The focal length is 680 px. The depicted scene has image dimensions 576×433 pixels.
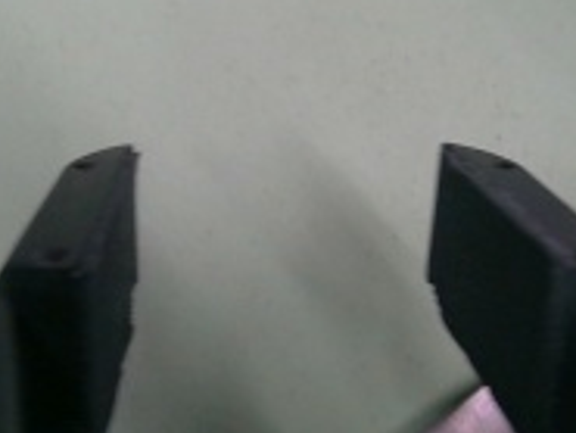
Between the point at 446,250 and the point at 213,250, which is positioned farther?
the point at 213,250

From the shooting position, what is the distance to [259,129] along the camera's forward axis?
0.479 feet

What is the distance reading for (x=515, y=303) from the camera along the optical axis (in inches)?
3.22

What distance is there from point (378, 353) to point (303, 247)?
26 millimetres

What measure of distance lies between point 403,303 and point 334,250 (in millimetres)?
17

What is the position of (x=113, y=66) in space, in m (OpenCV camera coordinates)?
(-0.040, -0.034, 0.148)

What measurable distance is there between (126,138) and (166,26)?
2.7 centimetres

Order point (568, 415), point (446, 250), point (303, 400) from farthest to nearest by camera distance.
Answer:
1. point (303, 400)
2. point (446, 250)
3. point (568, 415)

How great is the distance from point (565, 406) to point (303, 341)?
7.0cm

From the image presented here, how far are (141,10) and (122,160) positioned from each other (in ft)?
0.228

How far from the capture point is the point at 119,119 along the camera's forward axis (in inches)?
5.79

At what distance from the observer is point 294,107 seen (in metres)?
0.146

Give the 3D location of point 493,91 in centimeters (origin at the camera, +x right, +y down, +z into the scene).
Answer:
(4.3, -2.6, 14.5)

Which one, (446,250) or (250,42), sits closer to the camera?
(446,250)

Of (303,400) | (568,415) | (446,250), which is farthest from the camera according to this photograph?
(303,400)

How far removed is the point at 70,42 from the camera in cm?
14.9

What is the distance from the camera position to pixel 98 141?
14.7cm

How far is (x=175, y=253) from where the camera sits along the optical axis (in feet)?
0.473

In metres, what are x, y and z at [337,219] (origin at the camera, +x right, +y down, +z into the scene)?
(0.010, 0.000, 0.144)

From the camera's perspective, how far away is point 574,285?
0.073 meters

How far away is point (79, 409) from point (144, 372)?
0.070 meters

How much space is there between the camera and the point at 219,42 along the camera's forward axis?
14.8 cm
